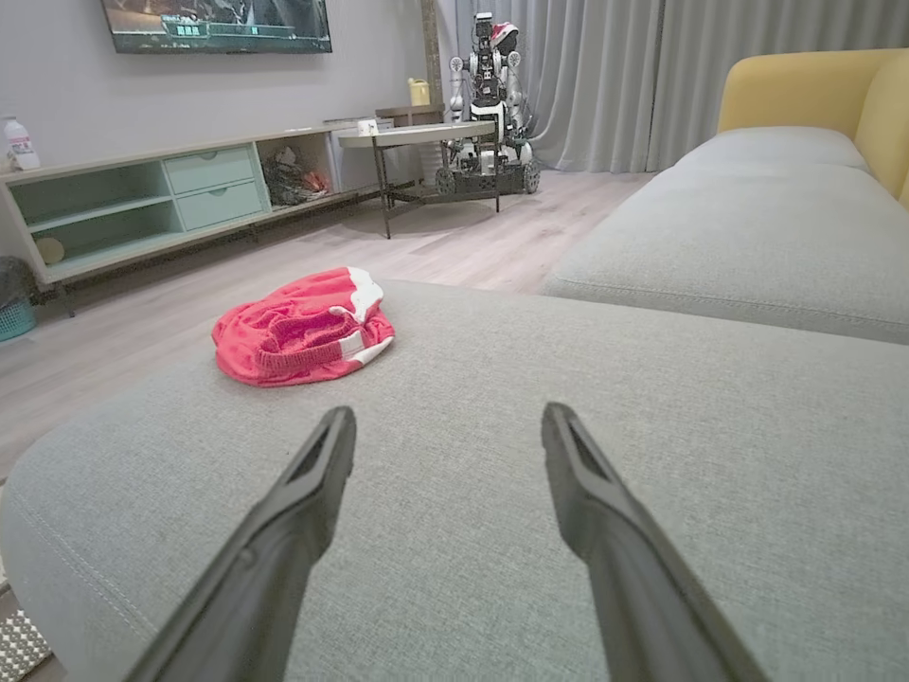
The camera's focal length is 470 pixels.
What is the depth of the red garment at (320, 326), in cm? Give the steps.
Physical size: about 15.5 cm
Edge pixels: (216, 356), (379, 310)
Size in pixels = sqrt((379 - 216)^2 + (356 - 310)^2) = 169 px
Distance = focal length * physical size / size in pixels = 470 * 15.5 / 169 = 43.1 cm
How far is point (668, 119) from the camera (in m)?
3.329
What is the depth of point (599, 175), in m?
3.557
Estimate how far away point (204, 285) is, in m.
1.963
